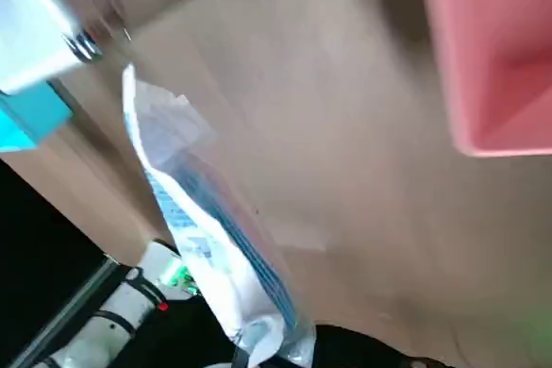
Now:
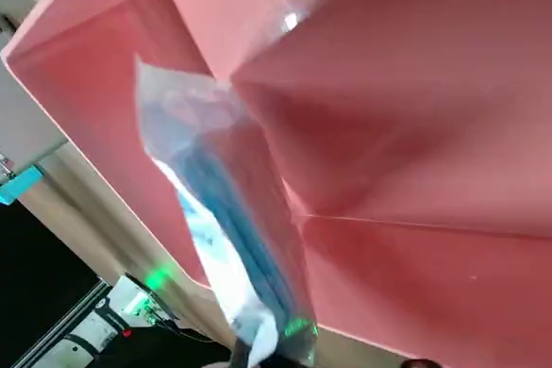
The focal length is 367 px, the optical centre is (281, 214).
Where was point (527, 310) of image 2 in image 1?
out of view
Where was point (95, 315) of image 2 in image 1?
[129, 287]
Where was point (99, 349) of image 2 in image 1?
[136, 326]
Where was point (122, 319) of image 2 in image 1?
[158, 290]
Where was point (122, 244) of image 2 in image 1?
hidden
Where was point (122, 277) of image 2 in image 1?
[151, 244]
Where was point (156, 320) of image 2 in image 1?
[197, 290]
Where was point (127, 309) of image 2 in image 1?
[164, 278]
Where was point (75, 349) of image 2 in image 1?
[112, 327]
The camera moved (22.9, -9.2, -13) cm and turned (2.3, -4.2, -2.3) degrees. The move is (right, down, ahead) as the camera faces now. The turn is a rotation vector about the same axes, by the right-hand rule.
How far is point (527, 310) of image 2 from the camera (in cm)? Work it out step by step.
In image 1: out of view, so can't triangulate
Depth by eye ≈ 19.4 cm
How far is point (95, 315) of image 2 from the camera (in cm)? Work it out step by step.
In image 1: (129, 287)
Lens distortion: small
Corrected for the turn = (129, 287) rotated by (-2.3, 4.2, 2.3) degrees = (156, 295)
Parallax in x = 156 - 95 = 61 px
Pixels from centre = 156 - 281 = -125 px
Depth = (focal length × move right - pixels from centre × move ahead) / parallax = (367 × 22.9 - (-125) × (-13)) / 61 = (8404.3 - 1625) / 61 = 6779.3 / 61 = 111.1 cm
